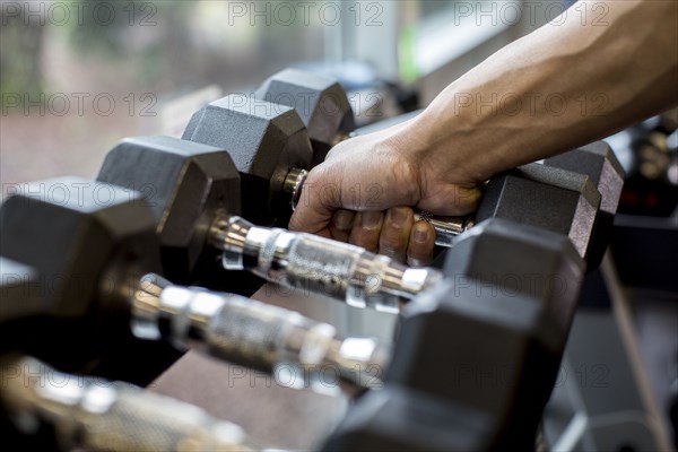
sensor-to-point at column 238, row 260 distance ... 0.742 meters
depth of the hexagonal dumbbell head at pixel column 494, row 323 ... 0.593 meters
viewer distance to the dumbbell at pixel column 498, row 201 ... 0.772 meters
